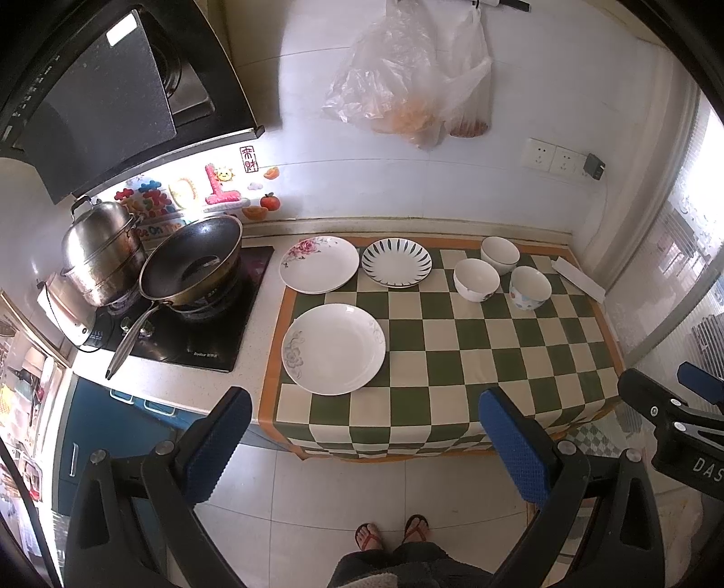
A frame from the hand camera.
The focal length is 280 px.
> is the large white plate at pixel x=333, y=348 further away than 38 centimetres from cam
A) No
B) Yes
B
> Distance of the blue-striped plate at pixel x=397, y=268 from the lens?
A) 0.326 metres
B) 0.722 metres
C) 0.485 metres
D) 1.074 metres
B
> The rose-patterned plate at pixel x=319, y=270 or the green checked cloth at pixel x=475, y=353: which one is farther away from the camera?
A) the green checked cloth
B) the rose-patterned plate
B
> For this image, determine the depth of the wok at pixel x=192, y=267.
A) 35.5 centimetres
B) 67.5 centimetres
B
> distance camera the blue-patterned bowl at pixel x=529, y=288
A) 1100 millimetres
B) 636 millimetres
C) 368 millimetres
B
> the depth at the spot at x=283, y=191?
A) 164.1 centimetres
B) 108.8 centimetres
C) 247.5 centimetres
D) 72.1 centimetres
D
